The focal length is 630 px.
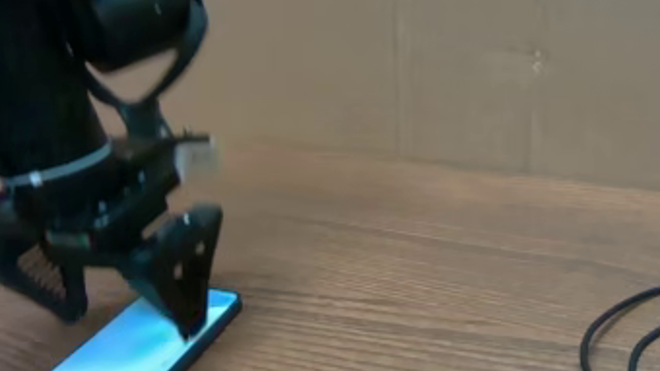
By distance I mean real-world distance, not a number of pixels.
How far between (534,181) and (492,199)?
2.38 inches

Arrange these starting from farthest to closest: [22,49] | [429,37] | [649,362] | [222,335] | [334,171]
[334,171]
[429,37]
[222,335]
[649,362]
[22,49]

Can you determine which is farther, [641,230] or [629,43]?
[629,43]

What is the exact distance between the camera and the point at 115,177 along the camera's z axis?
14.32 inches

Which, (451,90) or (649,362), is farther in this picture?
(451,90)

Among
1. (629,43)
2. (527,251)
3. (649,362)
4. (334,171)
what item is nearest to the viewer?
(649,362)

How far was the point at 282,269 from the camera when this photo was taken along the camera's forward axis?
0.507m

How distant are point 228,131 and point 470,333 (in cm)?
48.9

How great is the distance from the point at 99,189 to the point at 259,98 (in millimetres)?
427

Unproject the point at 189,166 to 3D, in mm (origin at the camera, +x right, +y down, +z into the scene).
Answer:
(-87, -12, 423)

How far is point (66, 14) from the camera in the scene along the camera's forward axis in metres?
0.332

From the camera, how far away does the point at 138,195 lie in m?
0.358

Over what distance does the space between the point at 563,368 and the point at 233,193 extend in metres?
0.385

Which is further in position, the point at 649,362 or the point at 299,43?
the point at 299,43

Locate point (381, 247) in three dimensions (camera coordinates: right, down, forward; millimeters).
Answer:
(44, 51, 522)

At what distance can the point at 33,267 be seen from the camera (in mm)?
412

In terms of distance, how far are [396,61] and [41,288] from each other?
0.397m

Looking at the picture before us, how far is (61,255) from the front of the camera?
360mm

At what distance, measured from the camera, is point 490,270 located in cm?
46.9

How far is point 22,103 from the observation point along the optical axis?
1.082ft

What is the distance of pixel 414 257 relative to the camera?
50.0 cm

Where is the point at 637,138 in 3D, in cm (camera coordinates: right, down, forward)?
(29.1, -4.5, 55.9)

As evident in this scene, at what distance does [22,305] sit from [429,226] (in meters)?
0.317
